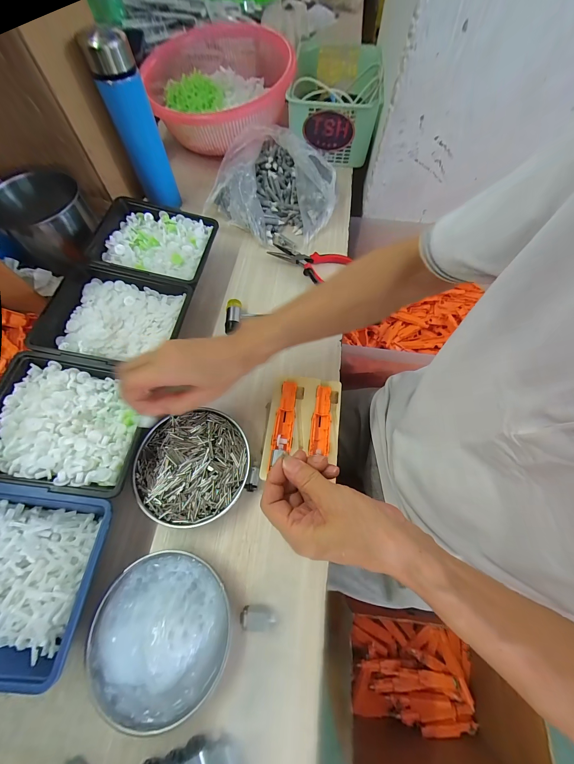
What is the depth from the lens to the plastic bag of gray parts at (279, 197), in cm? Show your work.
Edges: (227, 153), (329, 221)
Actual size across the view ≈ 23.1 cm
Size in pixels = √((329 − 227)² + (221 − 153)²) = 123 px
Focal length ≈ 280 px
Distance = focal length × actual size / size in pixels = 280 × 23.1 / 123 = 52.6 cm
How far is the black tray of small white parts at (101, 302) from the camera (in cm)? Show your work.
Edges: (47, 305), (179, 331)
Actual size across the view ≈ 18.2 cm
Size in pixels = √((179 − 47)² + (331 − 305)²) = 135 px
Distance = focal length × actual size / size in pixels = 280 × 18.2 / 135 = 37.7 cm
